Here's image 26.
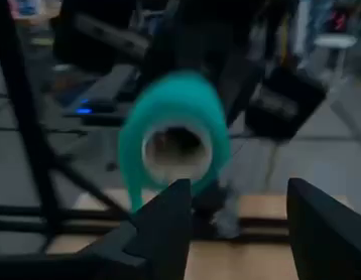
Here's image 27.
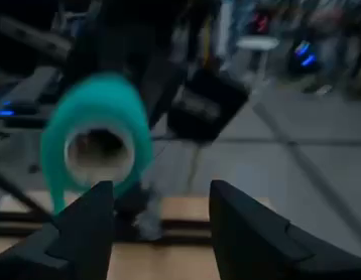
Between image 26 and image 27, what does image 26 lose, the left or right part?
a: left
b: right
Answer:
b
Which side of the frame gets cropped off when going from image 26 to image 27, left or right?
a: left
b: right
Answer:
a
